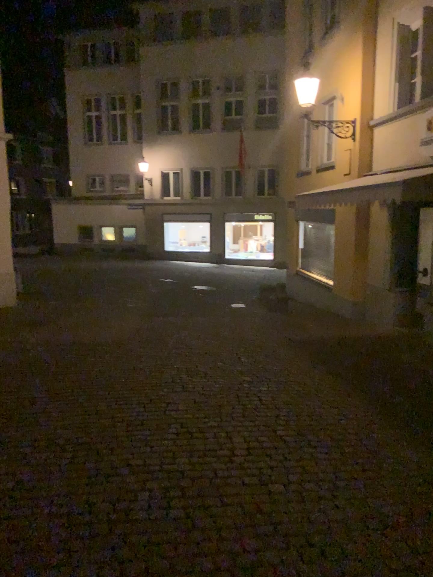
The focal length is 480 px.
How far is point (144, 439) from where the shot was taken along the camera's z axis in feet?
11.8

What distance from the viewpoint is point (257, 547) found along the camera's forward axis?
2.37 metres

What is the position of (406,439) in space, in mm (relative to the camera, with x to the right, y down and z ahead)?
(1507, 1246, 3793)

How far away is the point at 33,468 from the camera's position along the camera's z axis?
3090 mm

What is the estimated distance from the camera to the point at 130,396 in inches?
178

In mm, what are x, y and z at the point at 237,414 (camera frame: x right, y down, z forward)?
(185, 1156, 4176)

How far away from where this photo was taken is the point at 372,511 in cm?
273

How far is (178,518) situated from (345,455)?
1.42 metres

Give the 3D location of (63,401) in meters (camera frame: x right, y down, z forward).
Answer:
(-1.39, 1.09, 4.37)

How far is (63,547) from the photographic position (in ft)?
7.66

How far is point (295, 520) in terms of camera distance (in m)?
2.61

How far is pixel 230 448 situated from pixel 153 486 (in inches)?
30.0

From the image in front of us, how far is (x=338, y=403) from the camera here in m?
4.58

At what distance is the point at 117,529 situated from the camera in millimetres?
2469
